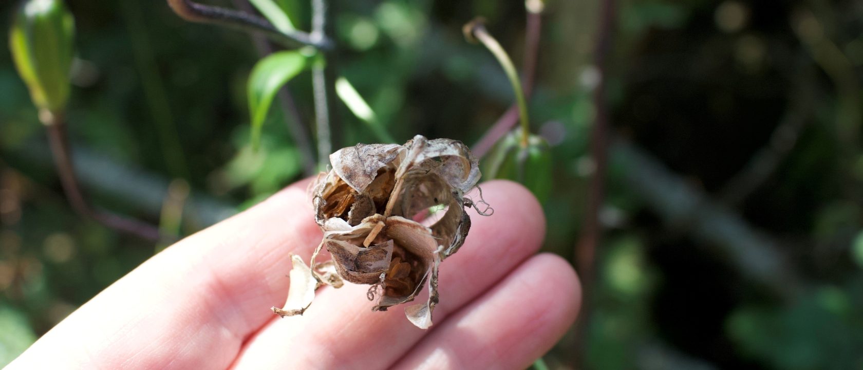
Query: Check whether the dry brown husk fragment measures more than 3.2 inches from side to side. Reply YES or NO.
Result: NO
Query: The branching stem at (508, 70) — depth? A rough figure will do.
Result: ~9 inches
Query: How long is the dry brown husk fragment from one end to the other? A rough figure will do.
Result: ~2 inches
